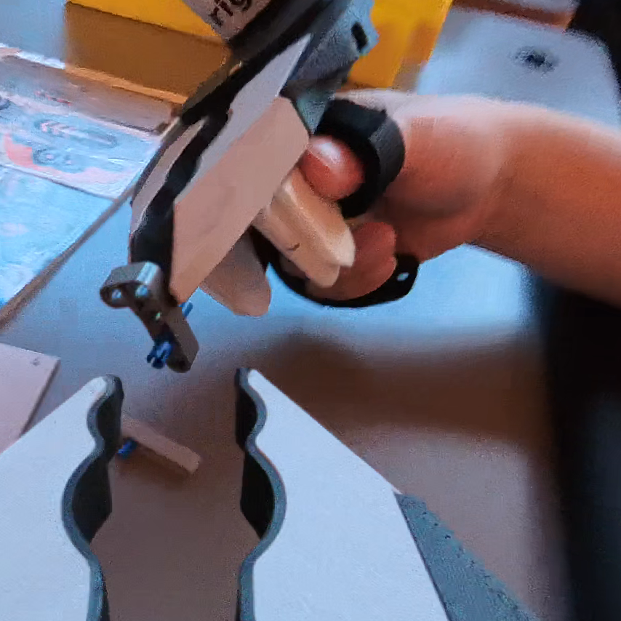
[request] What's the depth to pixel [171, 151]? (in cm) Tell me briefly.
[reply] The depth of pixel [171, 151] is 22.3 cm.
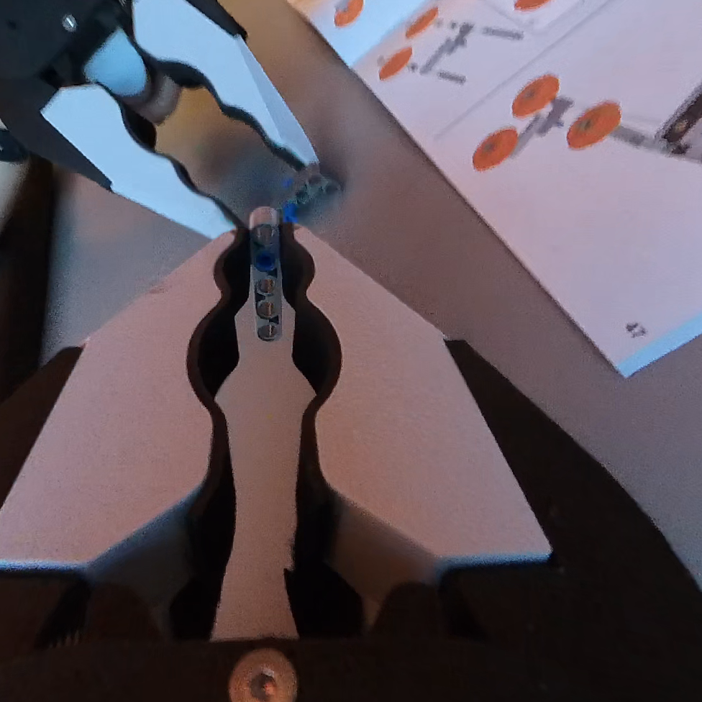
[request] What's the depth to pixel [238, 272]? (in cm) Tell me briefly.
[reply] The depth of pixel [238, 272] is 12.3 cm.
